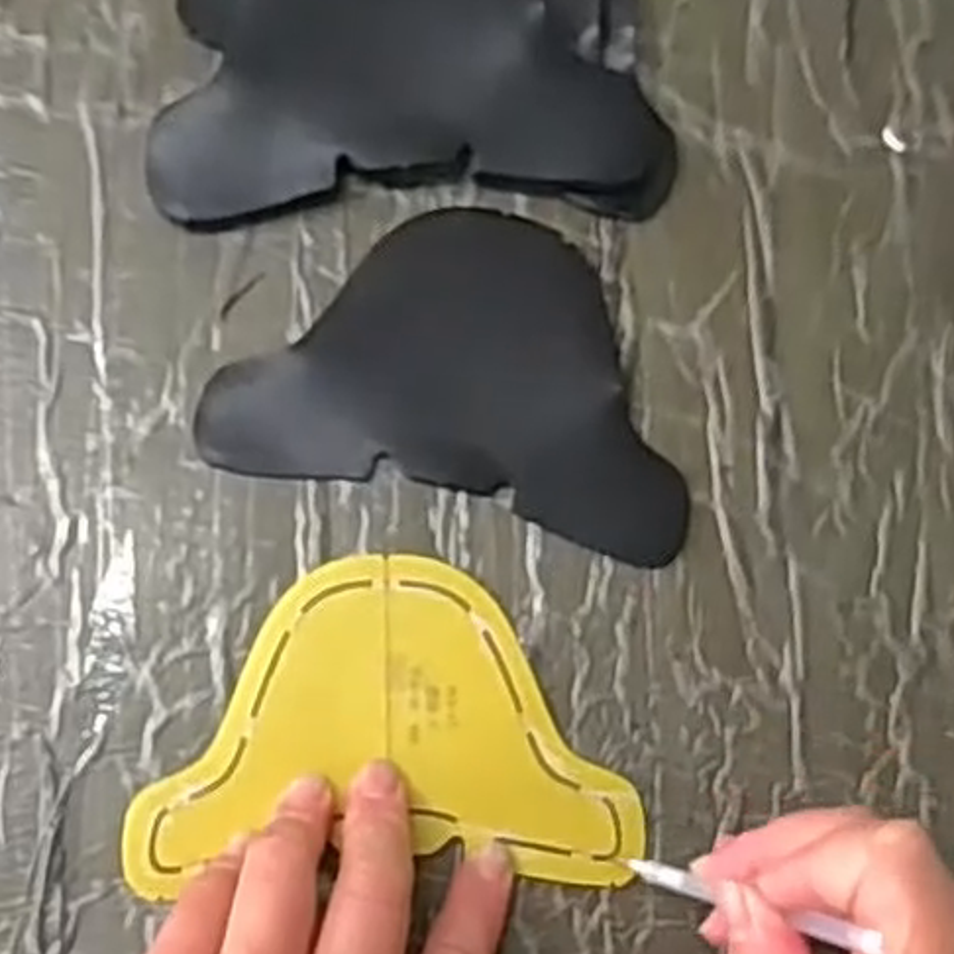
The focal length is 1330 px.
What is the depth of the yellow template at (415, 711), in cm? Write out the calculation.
Endpoints: (120, 839), (647, 823)
Real size ~ 14.9 cm
Size in the image = sqrt((647 - 120)**2 + (839 - 823)**2) = 527 px
Depth = focal length * real size / size in the image = 1330 * 14.9 / 527 = 37.6 cm
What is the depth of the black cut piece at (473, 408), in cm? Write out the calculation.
Endpoints: (200, 396), (692, 510)
Real size ~ 14.9 cm
Size in the image = sqrt((692 - 200)**2 + (510 - 396)**2) = 505 px
Depth = focal length * real size / size in the image = 1330 * 14.9 / 505 = 39.2 cm
